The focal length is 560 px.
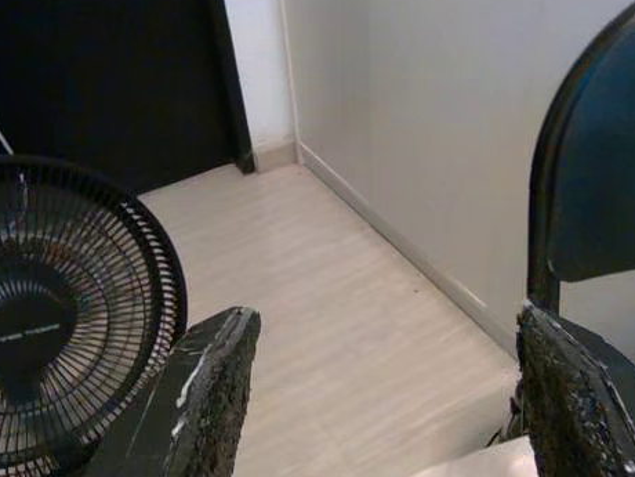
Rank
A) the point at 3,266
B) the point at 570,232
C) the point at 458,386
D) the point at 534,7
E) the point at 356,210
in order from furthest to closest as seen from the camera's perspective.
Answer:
the point at 356,210 → the point at 458,386 → the point at 534,7 → the point at 3,266 → the point at 570,232

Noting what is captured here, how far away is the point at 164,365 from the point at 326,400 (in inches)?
36.62

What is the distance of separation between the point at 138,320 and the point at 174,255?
0.274ft

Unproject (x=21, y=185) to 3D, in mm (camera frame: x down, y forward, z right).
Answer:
(-50, 520, -280)

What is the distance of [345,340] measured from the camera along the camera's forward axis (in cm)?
106.8

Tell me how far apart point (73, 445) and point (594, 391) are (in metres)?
0.629

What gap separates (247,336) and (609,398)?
0.192 ft

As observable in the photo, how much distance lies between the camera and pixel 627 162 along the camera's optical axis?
0.337 meters

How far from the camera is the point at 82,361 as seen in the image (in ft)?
1.953

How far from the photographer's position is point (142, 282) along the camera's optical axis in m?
0.617

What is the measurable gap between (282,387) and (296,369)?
4.4 cm

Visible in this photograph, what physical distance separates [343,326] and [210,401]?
40.51 inches

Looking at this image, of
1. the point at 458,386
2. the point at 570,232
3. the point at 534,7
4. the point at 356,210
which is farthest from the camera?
the point at 356,210

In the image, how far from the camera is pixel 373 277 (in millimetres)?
1186

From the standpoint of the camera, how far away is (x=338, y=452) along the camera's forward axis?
2.960 feet

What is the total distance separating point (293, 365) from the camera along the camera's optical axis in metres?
1.041

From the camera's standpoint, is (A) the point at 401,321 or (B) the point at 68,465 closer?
(B) the point at 68,465

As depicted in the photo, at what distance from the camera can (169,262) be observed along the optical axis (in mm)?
622

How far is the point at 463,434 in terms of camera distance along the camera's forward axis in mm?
889

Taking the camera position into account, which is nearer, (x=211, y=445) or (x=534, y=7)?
(x=211, y=445)

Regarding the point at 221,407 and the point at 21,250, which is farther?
the point at 21,250

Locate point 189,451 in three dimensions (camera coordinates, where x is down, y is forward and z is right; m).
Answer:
(0.027, 0.071, -0.016)

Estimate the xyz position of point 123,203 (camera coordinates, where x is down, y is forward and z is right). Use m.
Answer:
(-0.037, 0.591, -0.206)
